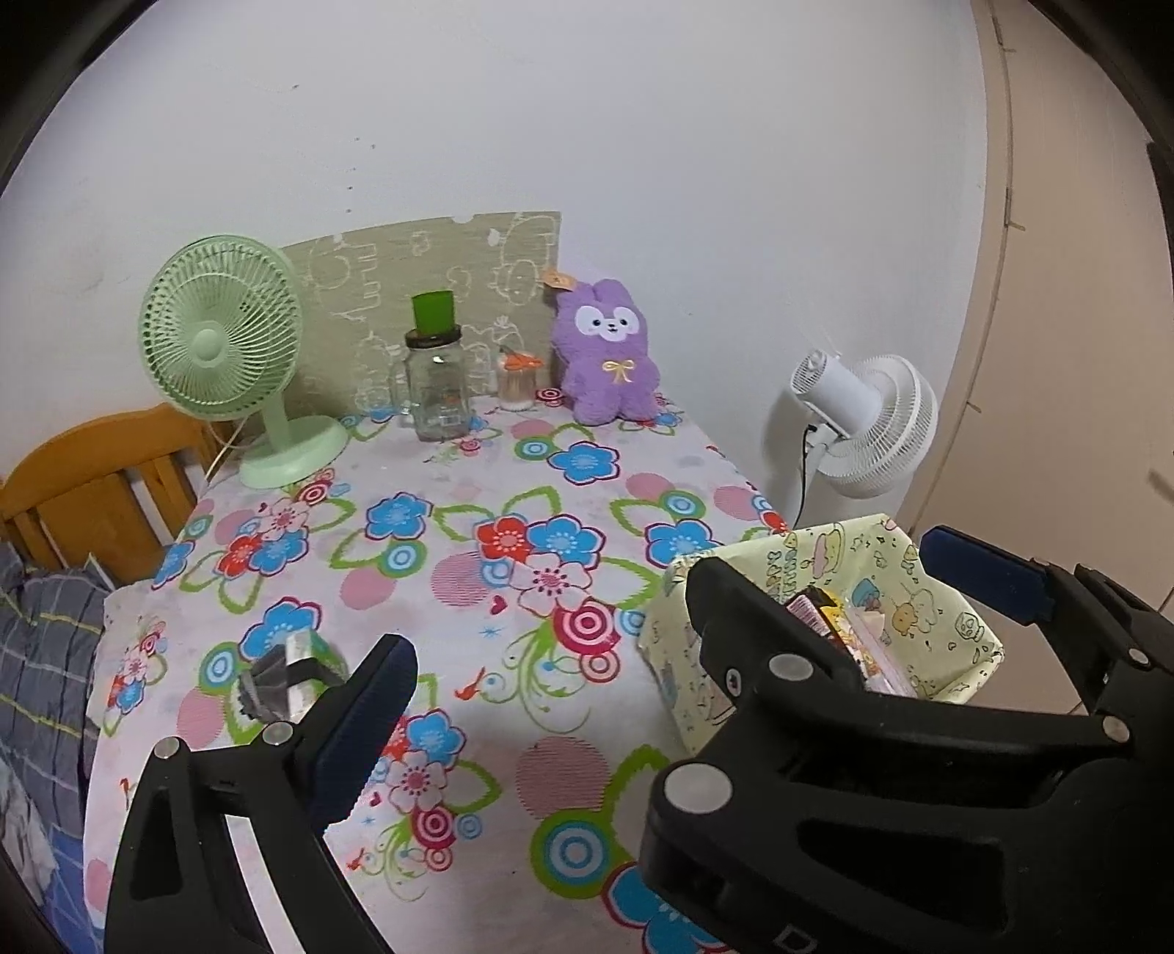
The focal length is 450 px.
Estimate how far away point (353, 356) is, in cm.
58.1
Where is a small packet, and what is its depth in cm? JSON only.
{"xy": [287, 676], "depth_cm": 22.5}
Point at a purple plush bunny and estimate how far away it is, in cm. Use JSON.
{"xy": [606, 360], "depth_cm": 57.1}
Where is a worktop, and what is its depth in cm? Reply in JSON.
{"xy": [470, 661], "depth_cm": 30.6}
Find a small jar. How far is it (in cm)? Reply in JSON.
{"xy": [516, 382], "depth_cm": 60.4}
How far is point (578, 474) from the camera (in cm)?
50.4
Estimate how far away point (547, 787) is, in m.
0.235
